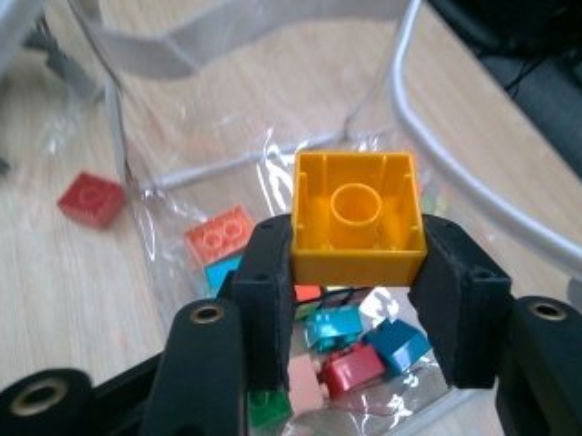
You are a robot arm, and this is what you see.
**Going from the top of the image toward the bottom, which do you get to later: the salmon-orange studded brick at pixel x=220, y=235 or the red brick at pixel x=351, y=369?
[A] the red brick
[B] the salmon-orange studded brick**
[A]

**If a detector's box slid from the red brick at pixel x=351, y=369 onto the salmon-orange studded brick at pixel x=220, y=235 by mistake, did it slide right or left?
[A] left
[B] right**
[A]

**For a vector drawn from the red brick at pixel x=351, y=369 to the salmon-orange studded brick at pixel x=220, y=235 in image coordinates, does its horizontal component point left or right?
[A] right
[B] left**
[B]

